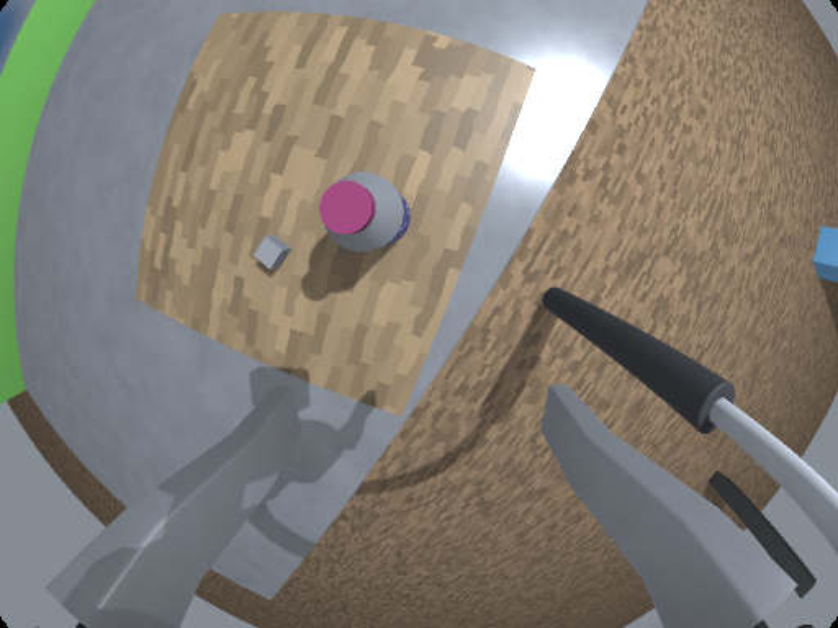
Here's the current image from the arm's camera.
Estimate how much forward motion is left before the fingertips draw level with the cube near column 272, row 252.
0.201 m
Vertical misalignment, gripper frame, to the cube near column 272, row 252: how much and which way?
Up by 0.039 m
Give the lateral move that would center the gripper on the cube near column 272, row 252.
Left by 0.143 m
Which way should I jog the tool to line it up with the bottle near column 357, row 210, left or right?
Left
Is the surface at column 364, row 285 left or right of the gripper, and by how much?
Left by 0.056 m
